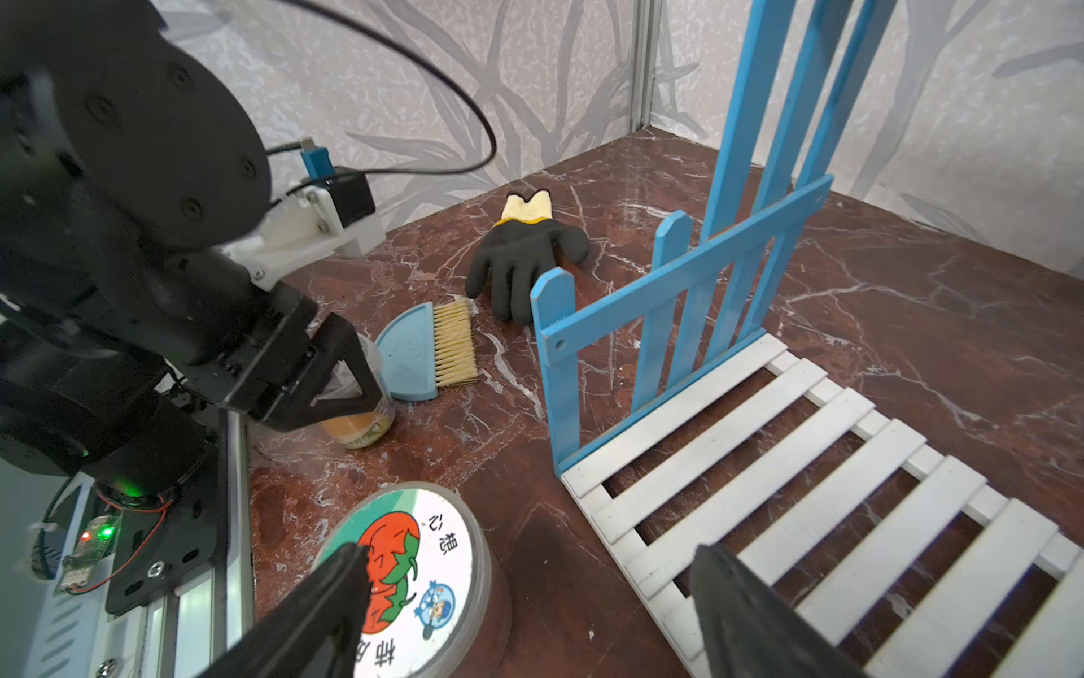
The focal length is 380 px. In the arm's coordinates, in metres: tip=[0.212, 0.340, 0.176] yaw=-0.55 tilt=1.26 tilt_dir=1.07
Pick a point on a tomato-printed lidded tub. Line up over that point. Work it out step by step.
Tomato-printed lidded tub: at (405, 569)
Where the gripper would land: (571, 669)
Error right in the image ≈ -0.070 m
Error up in the image ≈ 0.024 m
Image right, in the arm's axes = (cos(yaw), sin(yaw)) = (cos(-0.55), sin(-0.55)) = (0.853, -0.523)
Image up, in the arm's axes = (-sin(yaw), cos(yaw)) = (0.523, 0.853)
Move = error right × image right + error up × image up = -0.070 × (0.853, -0.523) + 0.024 × (0.523, 0.853) = (-0.047, 0.057) m
New position = tip + move = (0.212, 0.340) + (-0.047, 0.057) = (0.165, 0.397) m
Length of the move = √((-0.047)² + 0.057²) = 0.074 m
Lined up before moving (within 0.02 m)? 0.074 ≥ 0.02, so no
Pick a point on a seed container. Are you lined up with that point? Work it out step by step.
Seed container: at (359, 420)
Where the gripper would land: (571, 669)
Error right in the image ≈ -0.146 m
Error up in the image ≈ 0.131 m
Image right, in the arm's axes = (cos(yaw), sin(yaw)) = (cos(-0.55), sin(-0.55)) = (0.853, -0.523)
Image up, in the arm's axes = (-sin(yaw), cos(yaw)) = (0.523, 0.853)
Move = error right × image right + error up × image up = -0.146 × (0.853, -0.523) + 0.131 × (0.523, 0.853) = (-0.056, 0.188) m
New position = tip + move = (0.212, 0.340) + (-0.056, 0.188) = (0.156, 0.528) m
Length of the move = √((-0.056)² + 0.188²) = 0.196 m
Lined up (within 0.02 m)? 0.196 ≥ 0.02, so no
